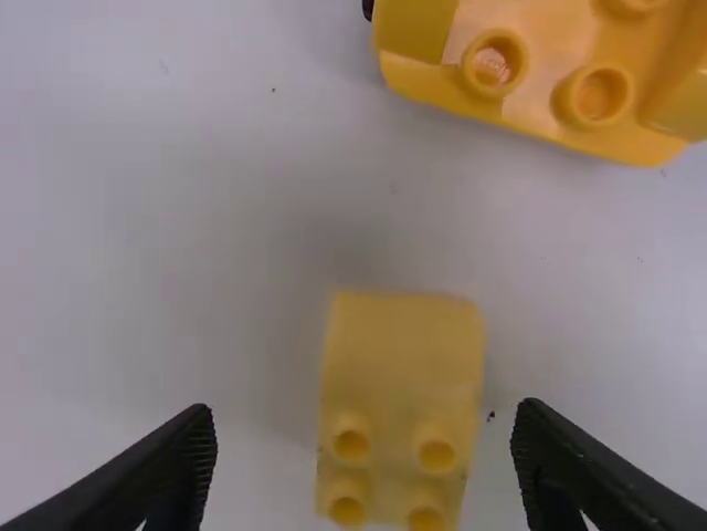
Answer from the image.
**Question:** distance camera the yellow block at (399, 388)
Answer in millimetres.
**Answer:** 84

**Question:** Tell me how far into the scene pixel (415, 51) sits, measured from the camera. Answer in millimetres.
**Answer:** 67

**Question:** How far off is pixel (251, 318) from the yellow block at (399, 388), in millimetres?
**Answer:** 42

